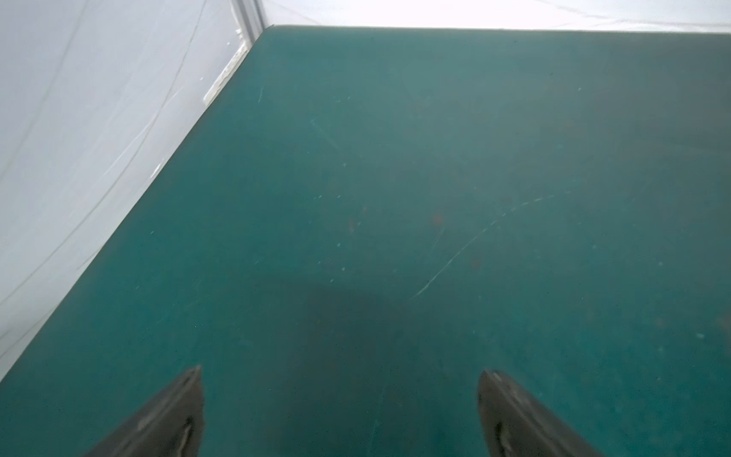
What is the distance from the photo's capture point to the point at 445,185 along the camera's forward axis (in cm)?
22.3

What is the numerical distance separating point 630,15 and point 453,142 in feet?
0.845

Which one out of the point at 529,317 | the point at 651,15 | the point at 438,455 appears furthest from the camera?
the point at 651,15

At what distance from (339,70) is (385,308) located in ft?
0.843

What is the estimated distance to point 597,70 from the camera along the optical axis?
28.1 cm

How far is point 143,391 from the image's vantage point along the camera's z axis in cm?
15.9

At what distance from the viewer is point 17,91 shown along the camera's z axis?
0.190 m

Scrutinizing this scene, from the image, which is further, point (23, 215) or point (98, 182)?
point (98, 182)

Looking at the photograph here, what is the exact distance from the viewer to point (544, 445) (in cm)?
7.0

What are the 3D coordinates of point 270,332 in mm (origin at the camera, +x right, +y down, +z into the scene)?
(-59, 60, 173)

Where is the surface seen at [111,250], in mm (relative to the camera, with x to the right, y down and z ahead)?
(-200, 16, 211)

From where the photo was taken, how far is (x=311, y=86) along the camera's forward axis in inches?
12.00

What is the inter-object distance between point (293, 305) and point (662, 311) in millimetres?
208

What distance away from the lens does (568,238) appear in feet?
0.635

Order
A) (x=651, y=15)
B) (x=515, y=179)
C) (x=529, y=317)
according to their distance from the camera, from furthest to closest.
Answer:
(x=651, y=15), (x=515, y=179), (x=529, y=317)

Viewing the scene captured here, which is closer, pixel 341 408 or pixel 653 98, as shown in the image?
pixel 341 408

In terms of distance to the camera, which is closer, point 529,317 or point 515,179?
point 529,317

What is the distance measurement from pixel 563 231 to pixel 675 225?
0.218ft

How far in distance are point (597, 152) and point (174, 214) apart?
33.6 centimetres

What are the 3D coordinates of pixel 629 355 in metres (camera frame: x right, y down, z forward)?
(0.135, 0.061, 0.157)

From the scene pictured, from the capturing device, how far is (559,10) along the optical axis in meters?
0.327

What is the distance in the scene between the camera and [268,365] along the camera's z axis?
0.534ft
